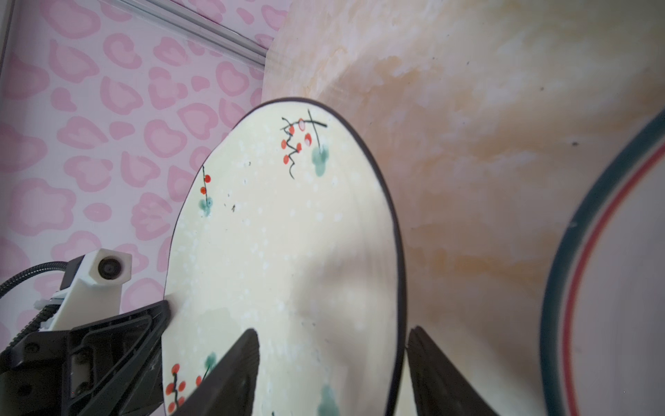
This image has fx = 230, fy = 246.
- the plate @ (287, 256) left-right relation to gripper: Left
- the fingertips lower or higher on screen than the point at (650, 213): Lower
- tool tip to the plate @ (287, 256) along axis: 6 cm
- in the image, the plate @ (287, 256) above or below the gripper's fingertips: Above
